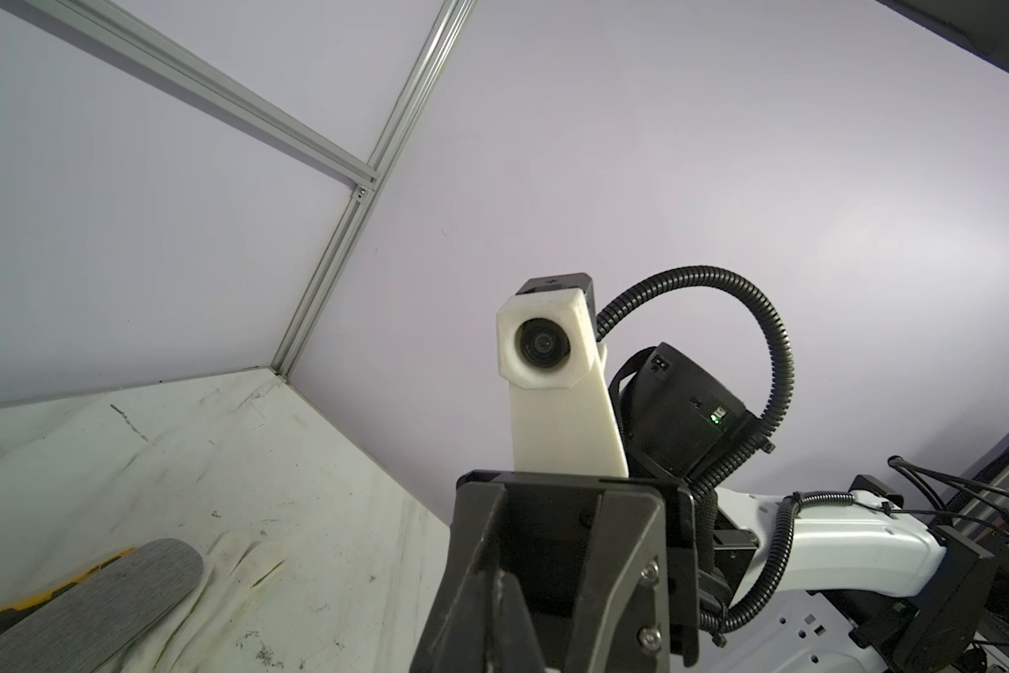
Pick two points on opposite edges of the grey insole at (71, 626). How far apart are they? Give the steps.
Physical size: about 6.0 cm
Endpoints: (52, 600), (100, 666)
Apparent size = sqrt((100 - 52)^2 + (666 - 600)^2) = 82 px
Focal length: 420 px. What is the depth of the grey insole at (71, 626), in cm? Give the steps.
Distance from the camera = focal length * physical size / apparent size = 420 * 6.0 / 82 = 30.7 cm
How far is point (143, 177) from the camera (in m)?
0.455
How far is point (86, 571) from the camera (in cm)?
35.9
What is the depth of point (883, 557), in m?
0.295
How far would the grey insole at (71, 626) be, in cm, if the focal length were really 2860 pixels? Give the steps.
Distance from the camera = focal length * physical size / apparent size = 2860 * 6.0 / 82 = 209.3 cm
